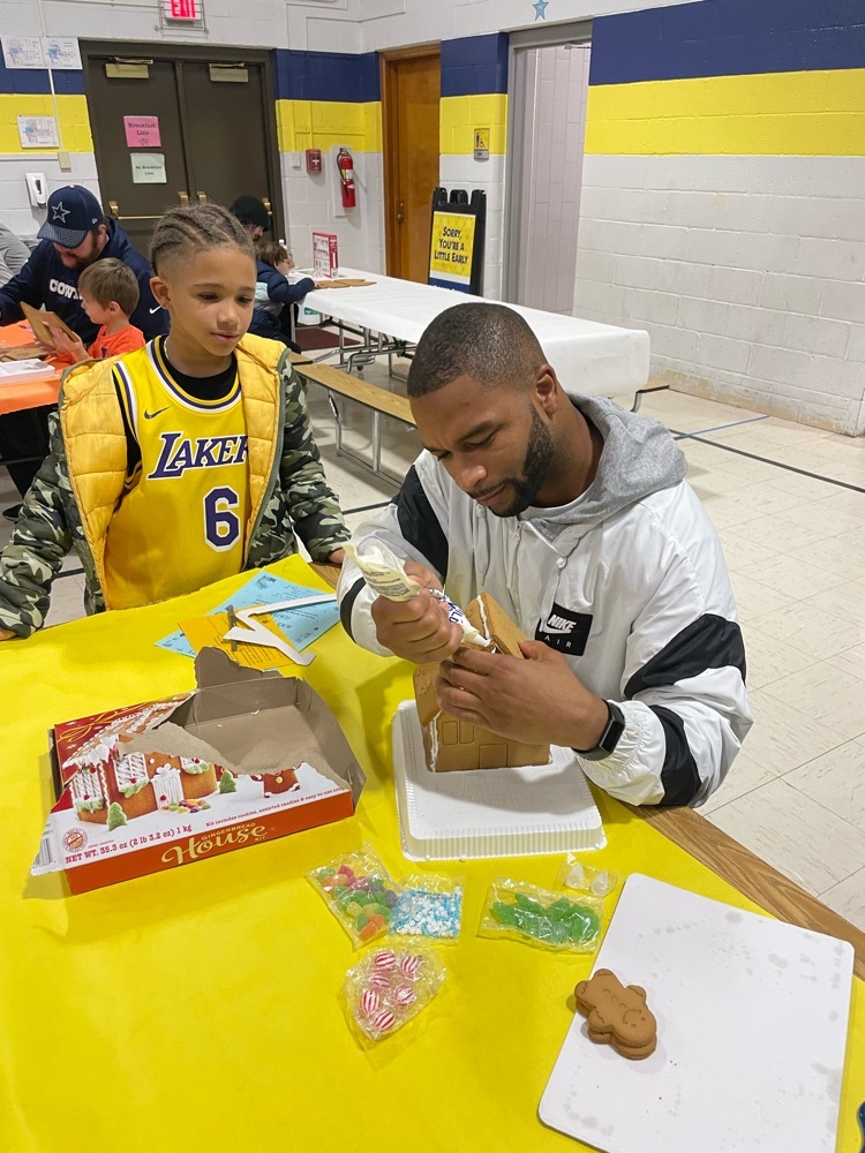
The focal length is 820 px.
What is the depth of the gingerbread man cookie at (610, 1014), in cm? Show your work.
Opposite edges: (576, 985), (654, 1051)
Physical span ≈ 9.9 cm
Span in pixels = √((654 - 576)² + (1051 - 985)²) = 102 px
Distance from the camera = focal length · physical span / span in pixels = 820 · 9.9 / 102 = 79.6 cm
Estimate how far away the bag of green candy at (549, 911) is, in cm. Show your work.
Opposite edges: (484, 906), (601, 930)
Physical span ≈ 13.4 cm
Span in pixels = √((601 - 484)² + (930 - 906)²) = 119 px
Distance from the camera = focal length · physical span / span in pixels = 820 · 13.4 / 119 = 92.3 cm
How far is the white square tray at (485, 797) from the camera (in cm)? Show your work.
Opposite edges: (394, 782), (587, 782)
Physical span ≈ 24.5 cm
Span in pixels = 587 - 394 = 193 px
Distance from the camera = focal length · physical span / span in pixels = 820 · 24.5 / 193 = 104.1 cm
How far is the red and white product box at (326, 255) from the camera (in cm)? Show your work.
Opposite edges: (325, 232), (325, 277)
Physical span ≈ 33.2 cm
Span in pixels = 277 - 232 = 45 px
Distance from the camera = focal length · physical span / span in pixels = 820 · 33.2 / 45 = 605.0 cm
